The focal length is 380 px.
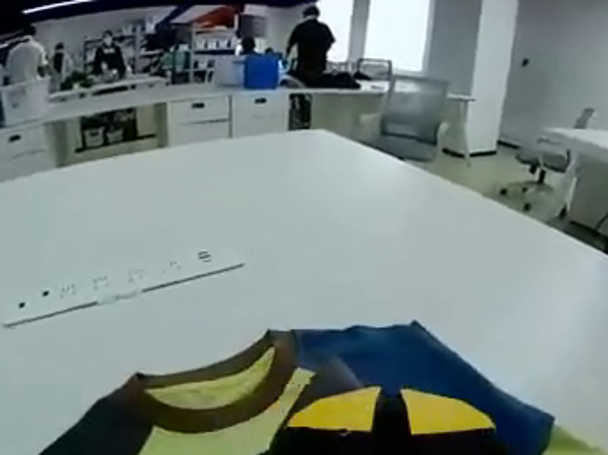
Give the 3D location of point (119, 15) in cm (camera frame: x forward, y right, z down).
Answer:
(479.2, -315.9, -332.1)

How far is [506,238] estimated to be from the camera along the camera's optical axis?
0.46m

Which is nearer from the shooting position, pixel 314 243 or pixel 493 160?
pixel 314 243

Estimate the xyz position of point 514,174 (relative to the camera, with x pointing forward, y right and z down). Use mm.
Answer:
(3301, 2087, -555)

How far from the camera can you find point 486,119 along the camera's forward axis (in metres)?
3.76

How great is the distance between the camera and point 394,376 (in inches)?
10.09

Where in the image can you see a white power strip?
[121, 287]

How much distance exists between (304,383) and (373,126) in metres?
2.74

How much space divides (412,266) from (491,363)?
15.7 centimetres

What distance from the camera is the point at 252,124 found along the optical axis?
2280mm

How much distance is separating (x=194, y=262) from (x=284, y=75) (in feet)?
7.75

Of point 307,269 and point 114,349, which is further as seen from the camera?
point 307,269

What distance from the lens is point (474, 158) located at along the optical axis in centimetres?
375.1

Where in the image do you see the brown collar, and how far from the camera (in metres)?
[218,381], 0.255 metres

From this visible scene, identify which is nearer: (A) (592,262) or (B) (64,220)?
(A) (592,262)

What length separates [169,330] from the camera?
31.1 cm

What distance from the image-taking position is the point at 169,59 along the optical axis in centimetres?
478.5

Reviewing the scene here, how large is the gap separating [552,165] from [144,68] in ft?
17.72

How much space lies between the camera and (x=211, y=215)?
0.52 metres
